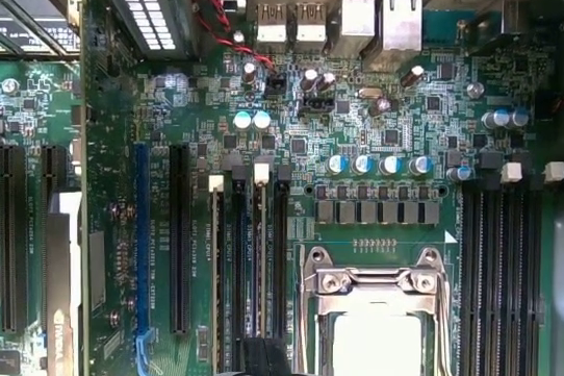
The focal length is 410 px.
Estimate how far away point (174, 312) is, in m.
0.20
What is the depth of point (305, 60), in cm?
20.0
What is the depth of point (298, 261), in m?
0.20
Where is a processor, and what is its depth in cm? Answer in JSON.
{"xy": [377, 351], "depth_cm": 19.8}
